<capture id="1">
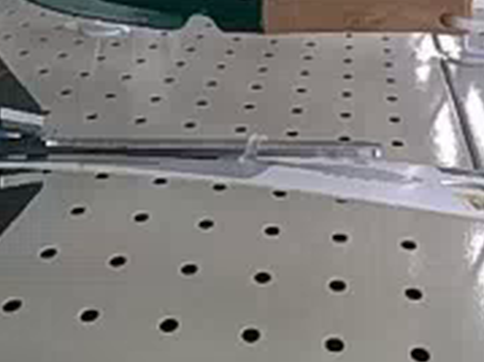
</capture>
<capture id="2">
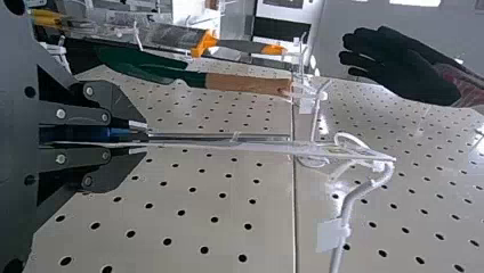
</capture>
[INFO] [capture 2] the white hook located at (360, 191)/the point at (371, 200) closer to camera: white hook located at (360, 191)
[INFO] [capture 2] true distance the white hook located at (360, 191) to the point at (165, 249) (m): 0.14
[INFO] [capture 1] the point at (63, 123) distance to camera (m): 0.34
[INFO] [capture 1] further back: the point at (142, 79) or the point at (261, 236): point at (142, 79)
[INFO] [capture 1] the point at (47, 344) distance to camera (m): 0.20
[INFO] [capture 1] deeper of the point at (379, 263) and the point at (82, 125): point at (82, 125)
